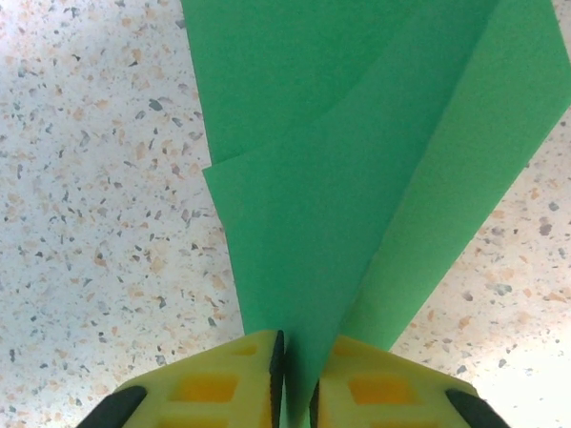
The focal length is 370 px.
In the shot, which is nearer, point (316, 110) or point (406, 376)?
point (406, 376)

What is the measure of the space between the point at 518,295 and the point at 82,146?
13.6 cm

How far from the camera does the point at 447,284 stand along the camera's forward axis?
9.7cm

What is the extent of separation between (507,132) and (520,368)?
60 millimetres

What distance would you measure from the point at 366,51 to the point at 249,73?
34 mm

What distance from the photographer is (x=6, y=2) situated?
0.423 ft

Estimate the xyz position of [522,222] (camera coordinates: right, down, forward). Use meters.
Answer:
(0.061, 0.002, 0.094)

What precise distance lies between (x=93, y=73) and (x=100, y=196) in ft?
0.133

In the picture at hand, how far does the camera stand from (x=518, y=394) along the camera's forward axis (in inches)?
3.66

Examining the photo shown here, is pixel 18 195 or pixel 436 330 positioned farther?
pixel 18 195

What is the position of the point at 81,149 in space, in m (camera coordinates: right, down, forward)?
(-0.067, -0.021, 0.121)

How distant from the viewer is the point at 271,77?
0.109 metres

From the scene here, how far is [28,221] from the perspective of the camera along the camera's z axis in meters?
0.125

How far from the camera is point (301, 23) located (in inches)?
4.20

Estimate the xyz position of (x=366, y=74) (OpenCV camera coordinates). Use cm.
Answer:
(2.2, -3.8, 10.1)

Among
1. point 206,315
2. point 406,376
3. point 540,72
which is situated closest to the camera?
point 406,376

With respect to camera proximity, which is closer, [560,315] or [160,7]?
[560,315]

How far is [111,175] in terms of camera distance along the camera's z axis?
0.119m

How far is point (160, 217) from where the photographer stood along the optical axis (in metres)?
0.115

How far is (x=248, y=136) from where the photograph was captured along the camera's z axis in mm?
109

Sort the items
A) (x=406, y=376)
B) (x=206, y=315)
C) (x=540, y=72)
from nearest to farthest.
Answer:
(x=406, y=376), (x=540, y=72), (x=206, y=315)

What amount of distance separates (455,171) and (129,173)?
9.5 cm

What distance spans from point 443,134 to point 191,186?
72mm
